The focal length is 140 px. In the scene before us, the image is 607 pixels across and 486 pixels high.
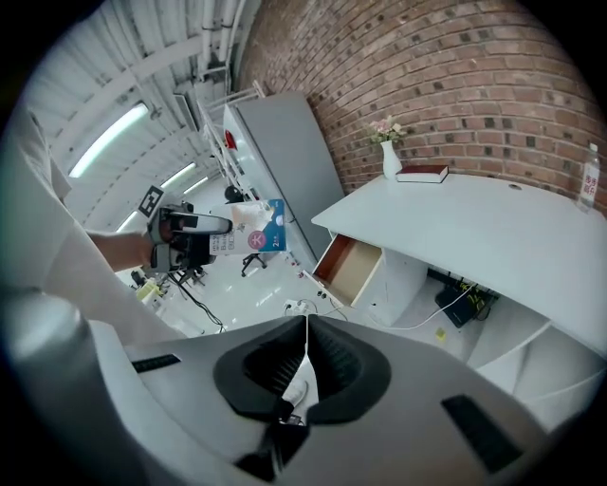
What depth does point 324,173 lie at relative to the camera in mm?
1080

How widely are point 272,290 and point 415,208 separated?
5.224ft

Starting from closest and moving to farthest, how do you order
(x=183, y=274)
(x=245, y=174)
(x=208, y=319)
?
(x=245, y=174), (x=208, y=319), (x=183, y=274)

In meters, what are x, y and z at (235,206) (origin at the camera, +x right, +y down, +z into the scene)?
(-0.120, -0.066, 0.227)

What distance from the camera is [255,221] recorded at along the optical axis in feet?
0.745

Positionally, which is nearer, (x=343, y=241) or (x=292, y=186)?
(x=343, y=241)

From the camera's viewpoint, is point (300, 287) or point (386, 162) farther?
point (300, 287)

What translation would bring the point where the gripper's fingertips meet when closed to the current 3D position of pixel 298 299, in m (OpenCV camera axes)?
(-0.066, 0.494, 1.278)

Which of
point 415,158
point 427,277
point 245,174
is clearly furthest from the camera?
point 245,174

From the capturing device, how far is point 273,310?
4.554 feet

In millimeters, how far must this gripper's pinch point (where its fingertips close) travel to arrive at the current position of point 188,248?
244

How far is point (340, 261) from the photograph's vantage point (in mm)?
807

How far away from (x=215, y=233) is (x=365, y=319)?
110.6cm

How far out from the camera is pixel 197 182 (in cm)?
461.9

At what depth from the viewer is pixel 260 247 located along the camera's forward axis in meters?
0.226

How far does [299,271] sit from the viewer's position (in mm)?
1692

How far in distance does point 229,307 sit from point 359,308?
1.830 meters

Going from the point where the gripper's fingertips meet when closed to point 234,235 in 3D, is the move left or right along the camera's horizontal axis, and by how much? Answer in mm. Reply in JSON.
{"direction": "left", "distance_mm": 110}

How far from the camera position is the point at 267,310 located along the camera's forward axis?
1.424m

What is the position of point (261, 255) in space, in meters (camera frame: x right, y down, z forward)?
(-0.770, 0.186, 2.423)

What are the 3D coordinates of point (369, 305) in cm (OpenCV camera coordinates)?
(28.7, 27.0, 58.5)

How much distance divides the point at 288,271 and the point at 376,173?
143.2 centimetres

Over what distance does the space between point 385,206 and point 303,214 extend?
652mm

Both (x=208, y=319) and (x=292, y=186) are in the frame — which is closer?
(x=292, y=186)

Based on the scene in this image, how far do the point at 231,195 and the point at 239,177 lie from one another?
0.622m

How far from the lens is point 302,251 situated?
4.129 feet

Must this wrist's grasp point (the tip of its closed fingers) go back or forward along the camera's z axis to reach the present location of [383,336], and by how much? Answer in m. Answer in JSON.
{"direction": "back", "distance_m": 0.038}
